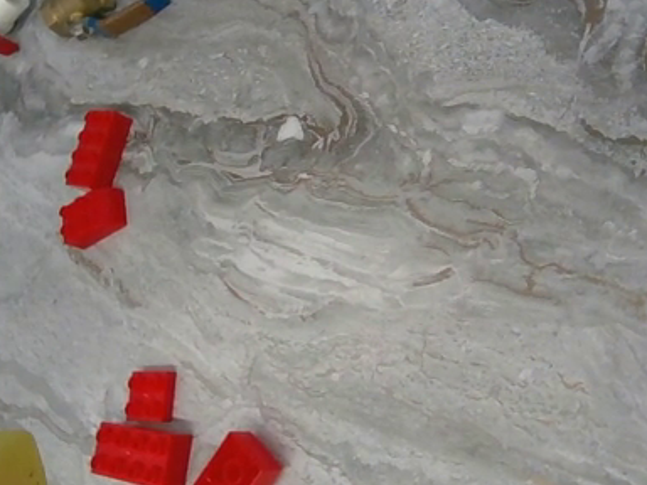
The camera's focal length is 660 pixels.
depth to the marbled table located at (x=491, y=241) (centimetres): 34
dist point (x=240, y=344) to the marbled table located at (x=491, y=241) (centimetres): 17
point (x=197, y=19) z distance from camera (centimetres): 52
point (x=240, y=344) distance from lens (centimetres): 42
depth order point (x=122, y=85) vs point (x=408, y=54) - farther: point (x=122, y=85)
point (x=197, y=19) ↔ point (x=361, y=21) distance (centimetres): 16
